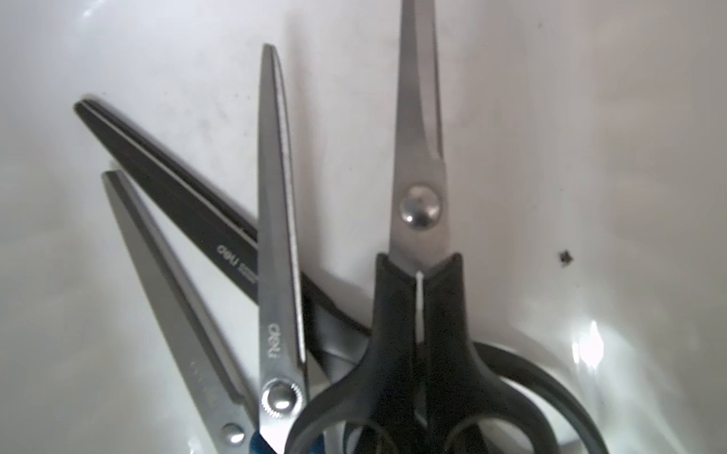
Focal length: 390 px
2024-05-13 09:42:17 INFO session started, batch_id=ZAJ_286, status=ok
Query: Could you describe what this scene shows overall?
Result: Several pairs of scissors lie overlapping on a shiny white surface. Their blades point toward the top and upper left, and the handles are bunched near the bottom. A small dark speck sits on the surface off to the right.
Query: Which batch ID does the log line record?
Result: ZAJ_286
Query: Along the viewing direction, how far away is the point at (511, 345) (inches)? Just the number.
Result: 4.5
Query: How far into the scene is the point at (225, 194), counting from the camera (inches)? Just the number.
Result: 4.6
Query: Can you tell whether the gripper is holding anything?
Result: No gripper fingers are clearly visible in the photo, so nothing can be seen being held.
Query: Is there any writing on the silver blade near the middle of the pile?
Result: Yes, the word "deli" is marked on it, running along the blade.
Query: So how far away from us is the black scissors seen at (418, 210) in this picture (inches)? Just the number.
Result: 3.4
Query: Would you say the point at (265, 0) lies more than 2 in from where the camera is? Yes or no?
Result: Yes.
